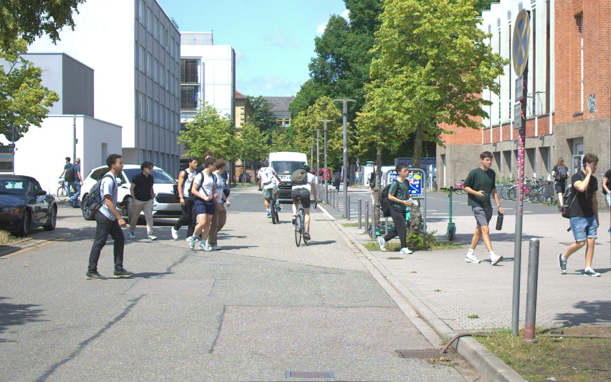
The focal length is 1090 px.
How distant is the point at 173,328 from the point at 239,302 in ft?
7.89

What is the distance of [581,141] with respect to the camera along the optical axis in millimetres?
40763

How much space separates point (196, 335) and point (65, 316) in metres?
1.85

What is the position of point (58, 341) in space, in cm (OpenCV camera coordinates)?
(-229, 142, 1016)

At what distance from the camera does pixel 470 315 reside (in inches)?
474

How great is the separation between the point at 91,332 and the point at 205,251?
1008cm

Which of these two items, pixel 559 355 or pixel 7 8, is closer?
pixel 559 355

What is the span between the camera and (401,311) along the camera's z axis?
1275cm

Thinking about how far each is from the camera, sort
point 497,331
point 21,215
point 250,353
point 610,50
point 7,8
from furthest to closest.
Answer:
point 610,50 > point 21,215 > point 7,8 > point 497,331 > point 250,353

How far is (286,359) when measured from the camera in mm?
9281

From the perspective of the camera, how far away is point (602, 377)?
304 inches

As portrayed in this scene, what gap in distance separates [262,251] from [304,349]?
11.3m

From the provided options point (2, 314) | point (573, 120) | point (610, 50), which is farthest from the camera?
point (573, 120)

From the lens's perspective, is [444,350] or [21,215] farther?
[21,215]

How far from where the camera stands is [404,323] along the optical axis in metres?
11.8

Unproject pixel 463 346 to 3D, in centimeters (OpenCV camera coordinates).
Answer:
(142, 140, 967)

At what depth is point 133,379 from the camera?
8343 millimetres

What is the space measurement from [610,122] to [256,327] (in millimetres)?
27729

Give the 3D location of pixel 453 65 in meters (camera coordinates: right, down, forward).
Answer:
(3.00, -2.41, 21.78)

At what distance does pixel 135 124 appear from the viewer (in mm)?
79781

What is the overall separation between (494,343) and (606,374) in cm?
185

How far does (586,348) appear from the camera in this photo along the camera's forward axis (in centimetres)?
934
